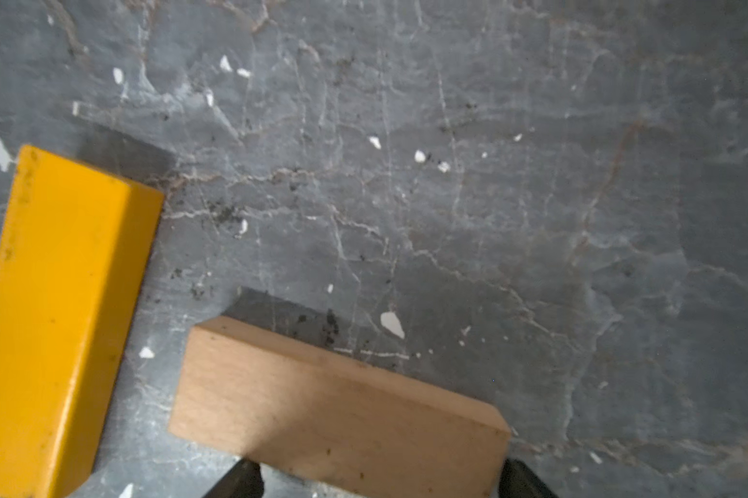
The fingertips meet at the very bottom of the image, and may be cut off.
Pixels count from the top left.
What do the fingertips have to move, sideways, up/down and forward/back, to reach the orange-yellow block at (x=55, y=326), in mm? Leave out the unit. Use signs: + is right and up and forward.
(-89, +41, +10)
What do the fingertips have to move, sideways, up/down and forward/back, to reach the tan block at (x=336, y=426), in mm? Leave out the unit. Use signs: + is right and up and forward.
(-14, +18, +0)
